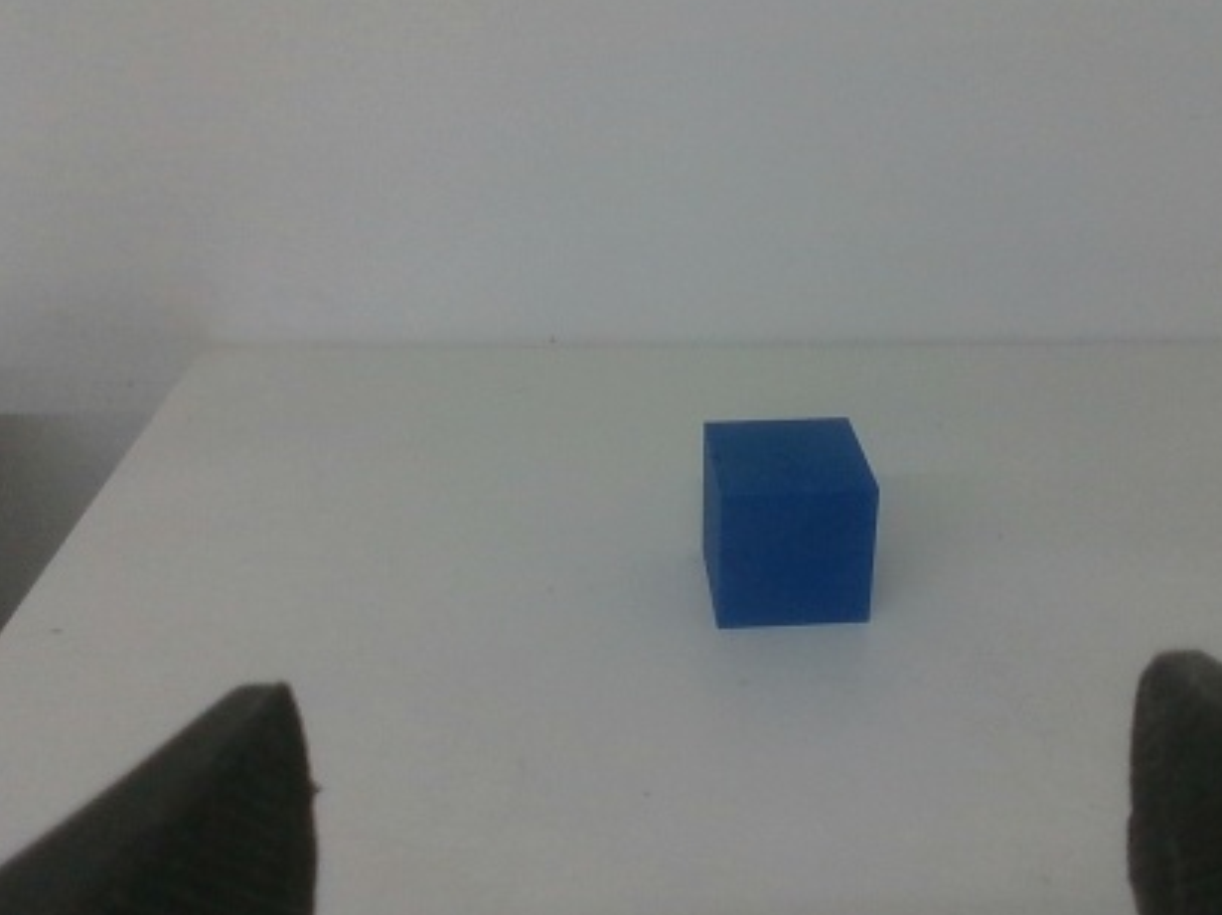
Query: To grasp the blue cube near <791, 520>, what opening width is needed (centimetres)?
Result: 5.4 cm
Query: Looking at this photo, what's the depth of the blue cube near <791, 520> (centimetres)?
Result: 41.6 cm
